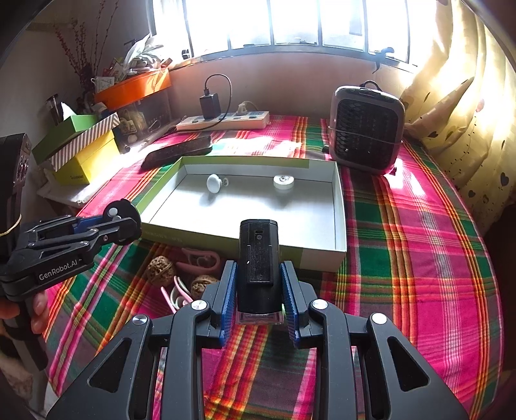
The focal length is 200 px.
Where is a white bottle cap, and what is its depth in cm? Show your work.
Pixel: (283, 183)
Edge pixels: (273, 181), (293, 183)
Size in pixels = sqrt((293 - 273)**2 + (183 - 181)**2) = 20 px
Physical size ~ 2.5 cm
Distance from the camera = focal length * physical size / size in pixels = 200 * 2.5 / 20 = 25.0 cm
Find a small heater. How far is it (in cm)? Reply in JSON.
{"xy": [366, 118], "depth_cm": 22.6}
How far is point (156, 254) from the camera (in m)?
0.209
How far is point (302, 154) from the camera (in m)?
0.335
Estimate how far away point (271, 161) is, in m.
0.269
